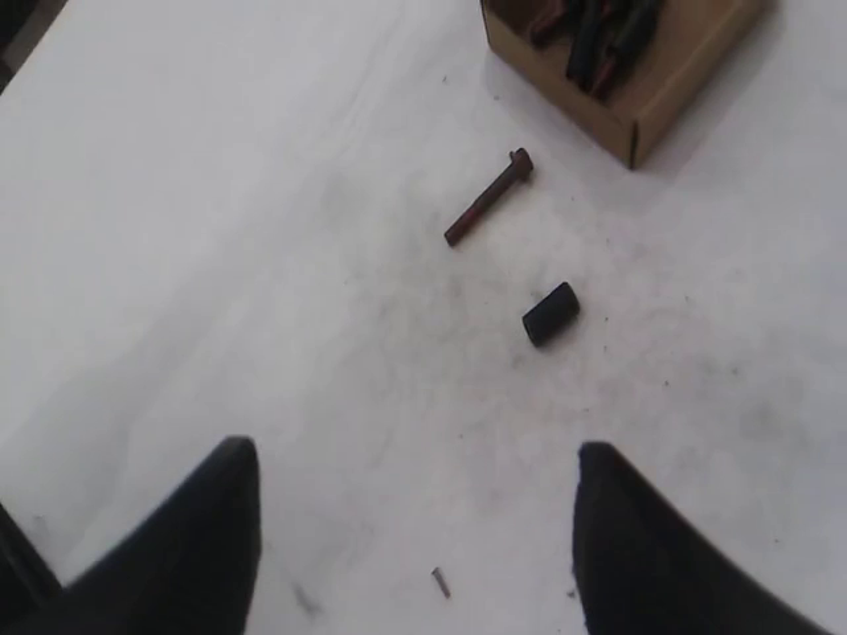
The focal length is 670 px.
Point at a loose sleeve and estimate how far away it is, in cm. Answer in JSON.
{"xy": [549, 314], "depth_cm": 35.4}
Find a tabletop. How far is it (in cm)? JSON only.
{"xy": [199, 199], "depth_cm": 46.0}
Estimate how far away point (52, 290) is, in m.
0.48
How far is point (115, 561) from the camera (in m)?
0.09
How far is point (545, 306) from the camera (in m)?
0.35
